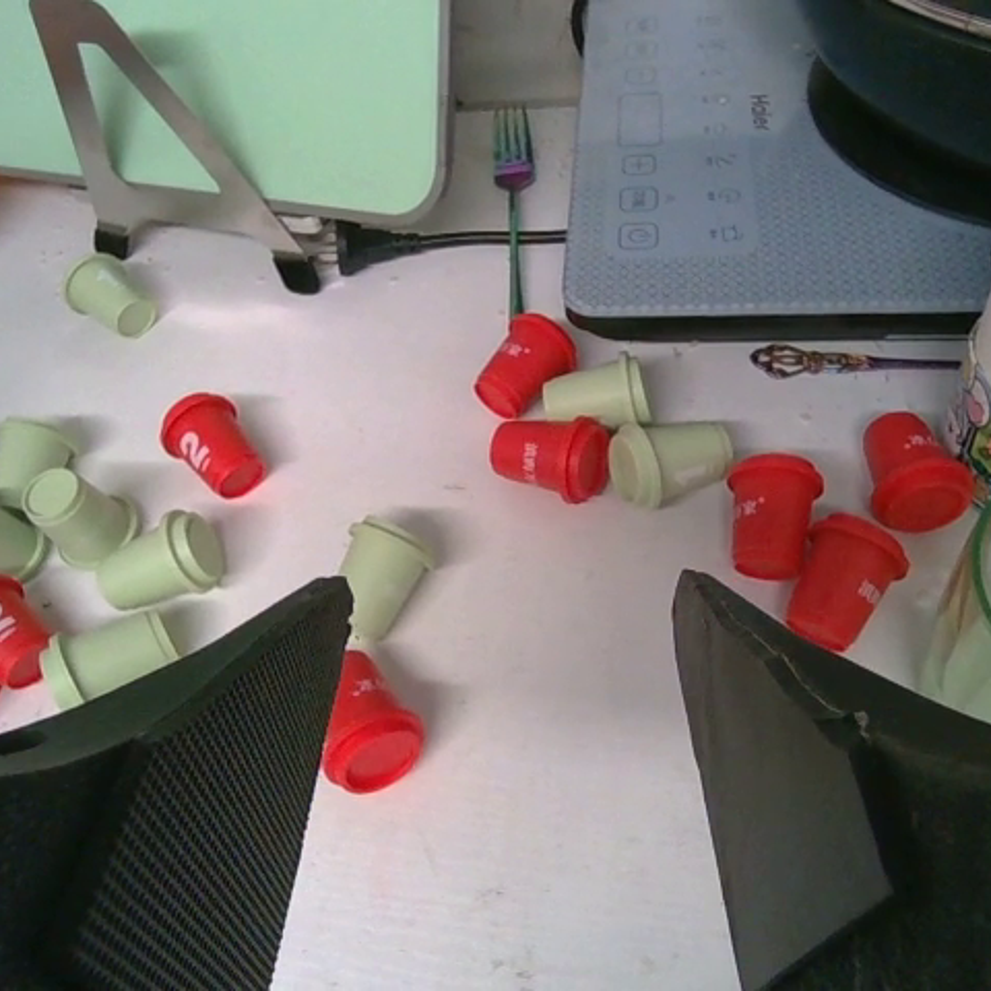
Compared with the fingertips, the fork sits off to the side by 6 mm to the right.
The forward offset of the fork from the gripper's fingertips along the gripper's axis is 386 mm.
